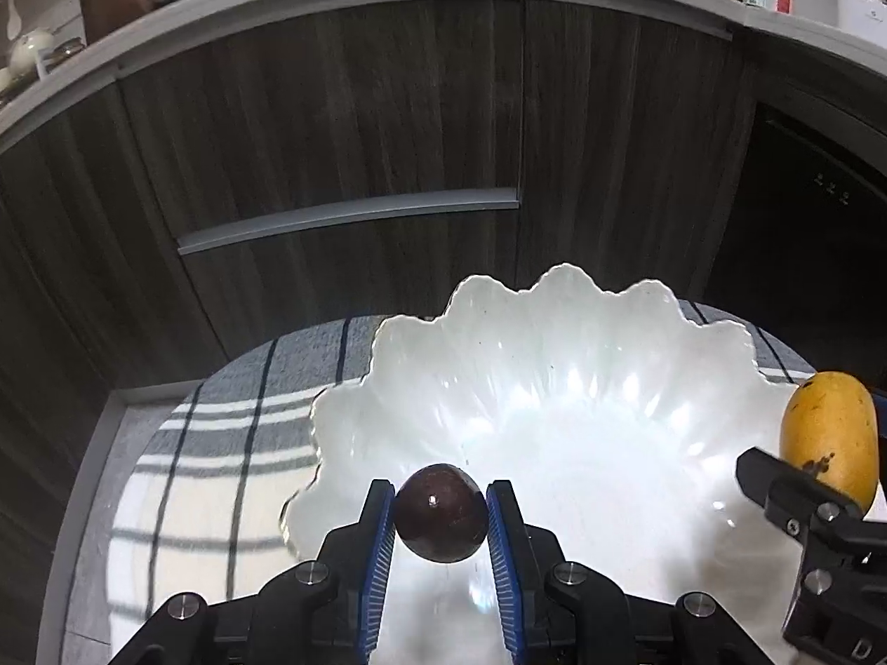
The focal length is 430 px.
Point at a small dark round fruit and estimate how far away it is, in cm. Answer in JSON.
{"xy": [438, 506], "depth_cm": 10.8}
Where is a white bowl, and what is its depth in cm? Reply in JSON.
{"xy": [618, 411], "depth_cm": 26.7}
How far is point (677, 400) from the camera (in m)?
0.252
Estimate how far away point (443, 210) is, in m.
0.662
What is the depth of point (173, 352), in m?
0.823
